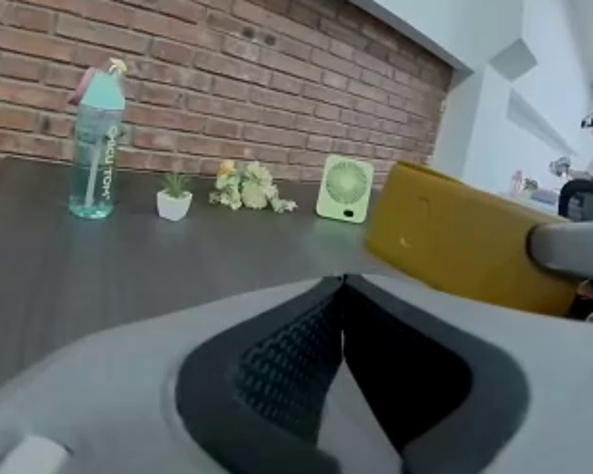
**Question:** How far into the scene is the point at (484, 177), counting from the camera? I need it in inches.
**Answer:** 56.8

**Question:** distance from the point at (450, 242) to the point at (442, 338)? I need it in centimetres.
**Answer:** 13.4

